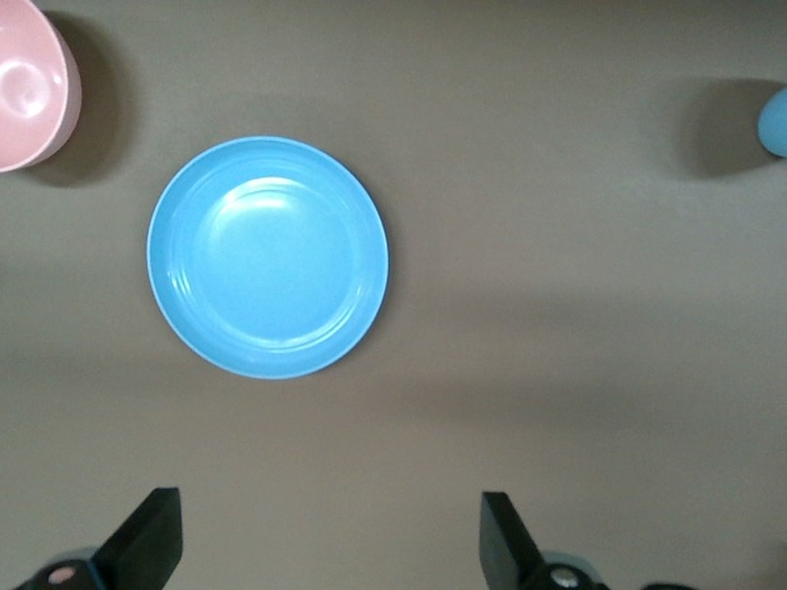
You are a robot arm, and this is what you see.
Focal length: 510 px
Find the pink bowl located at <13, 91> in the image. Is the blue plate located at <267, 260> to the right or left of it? right
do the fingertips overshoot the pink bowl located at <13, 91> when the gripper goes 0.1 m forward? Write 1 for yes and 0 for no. 0
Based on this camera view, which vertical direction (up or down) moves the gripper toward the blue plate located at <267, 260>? up
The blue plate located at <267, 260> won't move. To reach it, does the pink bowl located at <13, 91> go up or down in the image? down
